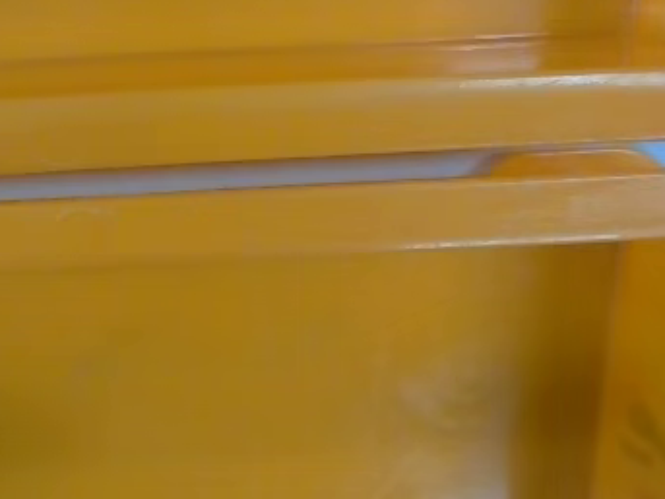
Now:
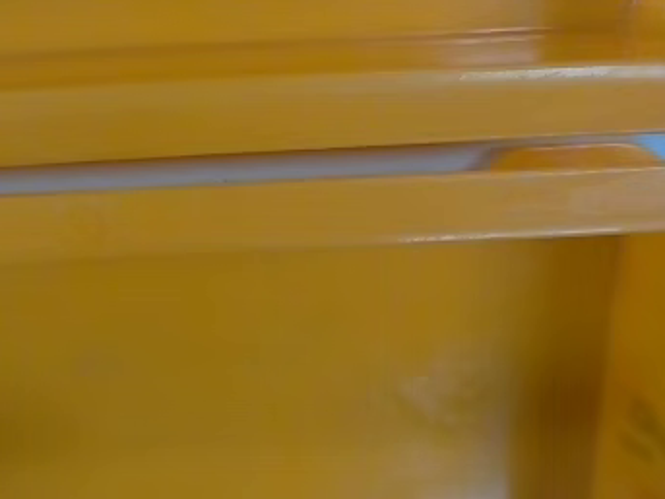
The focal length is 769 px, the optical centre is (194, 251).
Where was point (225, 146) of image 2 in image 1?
[226, 154]
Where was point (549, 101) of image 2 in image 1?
[548, 109]
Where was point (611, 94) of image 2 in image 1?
[610, 101]
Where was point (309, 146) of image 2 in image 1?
[309, 154]
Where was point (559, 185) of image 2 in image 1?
[558, 192]
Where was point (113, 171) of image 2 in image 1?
[114, 179]
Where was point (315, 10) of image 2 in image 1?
[315, 17]
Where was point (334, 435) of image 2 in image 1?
[334, 440]
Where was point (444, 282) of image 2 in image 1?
[444, 287]
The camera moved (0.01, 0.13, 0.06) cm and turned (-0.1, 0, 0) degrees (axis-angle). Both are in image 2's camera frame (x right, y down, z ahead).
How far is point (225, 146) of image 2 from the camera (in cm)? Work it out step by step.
In image 1: (226, 154)
Lens distortion: small
With the camera's turn undone = (226, 154) rotated by (0.1, 0, 0) degrees = (226, 153)
Parallax in y = 153 − 146 = 7 px, too small to triangulate
Depth by eye ≈ 15.4 cm
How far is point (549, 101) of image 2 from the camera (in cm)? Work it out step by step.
In image 1: (548, 109)
Lens distortion: small
With the camera's turn undone = (548, 109) rotated by (0.1, 0, 0) degrees = (548, 108)
Parallax in y = 108 − 101 = 7 px, too small to triangulate
Depth by eye ≈ 16.0 cm
